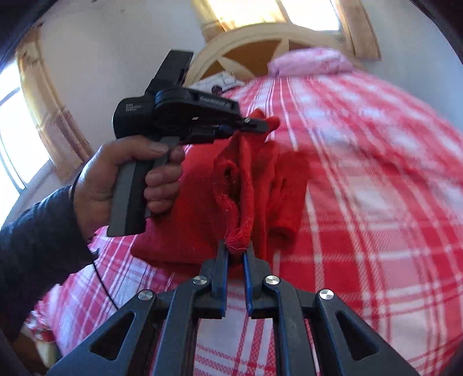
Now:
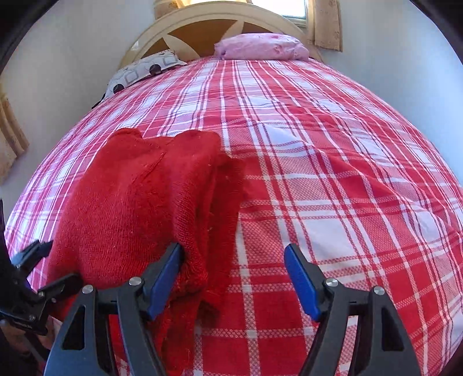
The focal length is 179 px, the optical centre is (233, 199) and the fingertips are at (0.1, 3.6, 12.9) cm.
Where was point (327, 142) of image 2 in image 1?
[370, 141]
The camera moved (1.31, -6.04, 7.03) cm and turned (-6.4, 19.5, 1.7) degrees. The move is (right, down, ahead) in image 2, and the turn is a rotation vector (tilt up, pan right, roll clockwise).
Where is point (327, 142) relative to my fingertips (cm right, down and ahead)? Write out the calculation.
Match in image 1: (370, 141)
Lens distortion: too large to triangulate
Estimated depth: about 23.2 cm
Right of the camera: about 14.2 cm
Down from the camera: about -8.6 cm
From the fingertips = (right, down, depth) - fingertips = (14.2, -8.6, 23.2) - (0.1, 3.6, 12.9) = (14.1, -12.2, 10.3) cm
Between the fingers? no
